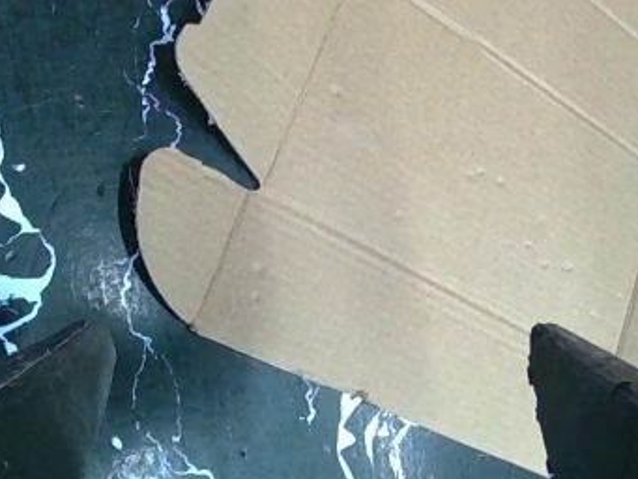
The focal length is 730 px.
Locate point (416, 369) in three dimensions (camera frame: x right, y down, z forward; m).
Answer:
(0.034, 0.046, 0.257)

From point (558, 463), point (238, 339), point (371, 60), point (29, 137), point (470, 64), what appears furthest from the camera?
point (470, 64)

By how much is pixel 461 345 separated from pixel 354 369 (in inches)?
1.77

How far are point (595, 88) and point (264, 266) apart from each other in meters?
0.167

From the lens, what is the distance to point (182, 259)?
221 mm

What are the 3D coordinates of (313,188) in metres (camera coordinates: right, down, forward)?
(-0.002, -0.017, 0.242)

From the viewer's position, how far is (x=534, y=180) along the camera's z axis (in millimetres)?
285

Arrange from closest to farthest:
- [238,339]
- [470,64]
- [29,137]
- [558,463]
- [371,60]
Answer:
1. [558,463]
2. [29,137]
3. [238,339]
4. [371,60]
5. [470,64]

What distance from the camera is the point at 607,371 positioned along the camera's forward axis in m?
0.113

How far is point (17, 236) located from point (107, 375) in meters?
0.072

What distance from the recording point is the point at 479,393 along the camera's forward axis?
0.268 meters

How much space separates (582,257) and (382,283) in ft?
0.313

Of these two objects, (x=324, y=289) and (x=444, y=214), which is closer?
(x=324, y=289)

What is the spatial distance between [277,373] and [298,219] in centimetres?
5.0

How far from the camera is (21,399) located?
0.107 m

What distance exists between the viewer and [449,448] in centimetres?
26.3

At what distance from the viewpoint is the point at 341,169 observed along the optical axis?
24.7 centimetres

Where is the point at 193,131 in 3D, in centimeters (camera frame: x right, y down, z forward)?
(-3.9, -3.3, 22.7)

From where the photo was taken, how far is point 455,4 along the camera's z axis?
0.273 m

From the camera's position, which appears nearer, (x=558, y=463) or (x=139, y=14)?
(x=558, y=463)

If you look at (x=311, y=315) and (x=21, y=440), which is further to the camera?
(x=311, y=315)

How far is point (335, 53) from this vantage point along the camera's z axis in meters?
0.248
